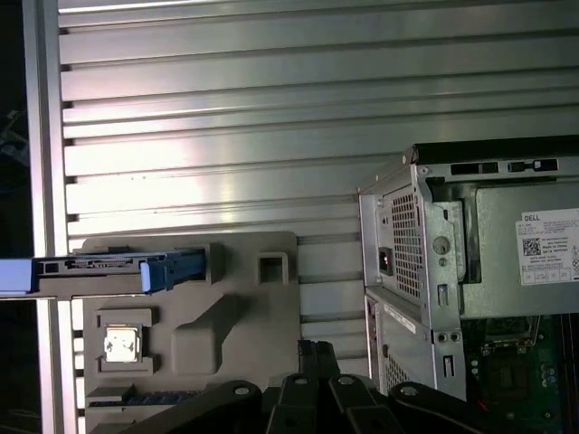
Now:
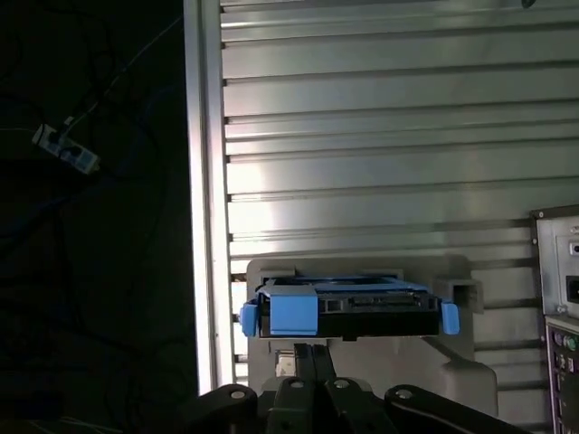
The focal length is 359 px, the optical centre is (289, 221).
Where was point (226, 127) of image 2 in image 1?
[65, 111]
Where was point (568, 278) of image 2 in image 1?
[379, 249]
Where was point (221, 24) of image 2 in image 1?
[58, 10]
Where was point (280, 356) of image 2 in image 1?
[108, 330]
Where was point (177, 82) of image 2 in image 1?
hidden
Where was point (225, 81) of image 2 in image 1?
[66, 66]
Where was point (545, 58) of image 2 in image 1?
[374, 39]
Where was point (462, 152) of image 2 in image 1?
[293, 131]
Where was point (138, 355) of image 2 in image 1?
hidden
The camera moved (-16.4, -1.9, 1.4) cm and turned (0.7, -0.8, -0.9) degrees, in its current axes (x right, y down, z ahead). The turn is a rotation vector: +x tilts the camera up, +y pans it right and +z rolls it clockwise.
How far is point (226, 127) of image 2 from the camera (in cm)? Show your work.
Same point in image 1: (65, 111)
Lens distortion: small
Corrected for the turn = (65, 111) rotated by (-0.7, 0.8, 0.9) degrees = (74, 113)
Disparity in x = 74 − 226 = -152 px
Pixels from centre = 74 − 289 = -215 px
Depth = (focal length × move right − pixels from centre × move ahead) ÷ disparity = (359 × (-16.4) − (-215) × 1.4) ÷ (-152) = (-5887.6 − (-301)) ÷ (-152) = -5586.6 ÷ (-152) = 36.8 cm
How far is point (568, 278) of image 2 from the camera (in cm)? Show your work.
Same point in image 1: (379, 249)
Lens distortion: small
Corrected for the turn = (379, 249) rotated by (-0.7, 0.8, 0.9) degrees = (384, 255)
Disparity in x = 384 − 568 = -184 px
Pixels from centre = 384 − 289 = 95 px
Depth = (focal length × move right − pixels from centre × move ahead) ÷ disparity = (359 × (-16.4) − 95 × 1.4) ÷ (-184) = (-5887.6 − 133) ÷ (-184) = -6020.6 ÷ (-184) = 32.7 cm
